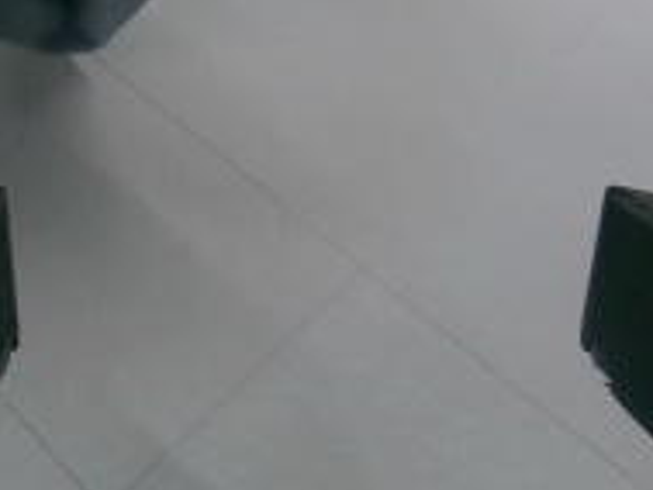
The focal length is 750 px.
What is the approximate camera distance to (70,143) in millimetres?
214

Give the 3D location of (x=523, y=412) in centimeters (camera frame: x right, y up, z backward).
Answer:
(4.8, -4.1, -19.8)

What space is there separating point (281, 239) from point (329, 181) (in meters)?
0.028

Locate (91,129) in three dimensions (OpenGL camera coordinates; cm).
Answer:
(-7.1, 3.5, -21.9)

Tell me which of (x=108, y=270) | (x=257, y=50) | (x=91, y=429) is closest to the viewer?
(x=91, y=429)

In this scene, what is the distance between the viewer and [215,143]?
22.7 centimetres

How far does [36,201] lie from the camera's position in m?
0.200

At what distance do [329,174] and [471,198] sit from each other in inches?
1.75

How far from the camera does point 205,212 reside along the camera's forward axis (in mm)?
212

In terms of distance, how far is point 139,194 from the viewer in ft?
0.688

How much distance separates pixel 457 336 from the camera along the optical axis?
0.682ft

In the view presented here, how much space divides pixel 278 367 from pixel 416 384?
0.035 meters

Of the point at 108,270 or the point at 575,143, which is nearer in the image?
the point at 108,270

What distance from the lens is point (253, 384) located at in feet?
0.606

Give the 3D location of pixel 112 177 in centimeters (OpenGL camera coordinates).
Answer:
(-6.2, 1.9, -21.1)

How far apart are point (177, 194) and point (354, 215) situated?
5.2cm

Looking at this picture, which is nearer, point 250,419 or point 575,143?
point 250,419

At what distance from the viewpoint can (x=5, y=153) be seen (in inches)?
8.11

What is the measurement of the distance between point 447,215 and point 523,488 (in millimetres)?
80

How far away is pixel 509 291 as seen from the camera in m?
0.221

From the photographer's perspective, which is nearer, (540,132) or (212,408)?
(212,408)

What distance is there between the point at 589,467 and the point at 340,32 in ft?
0.534

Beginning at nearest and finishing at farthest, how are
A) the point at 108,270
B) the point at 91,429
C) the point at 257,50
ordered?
the point at 91,429, the point at 108,270, the point at 257,50
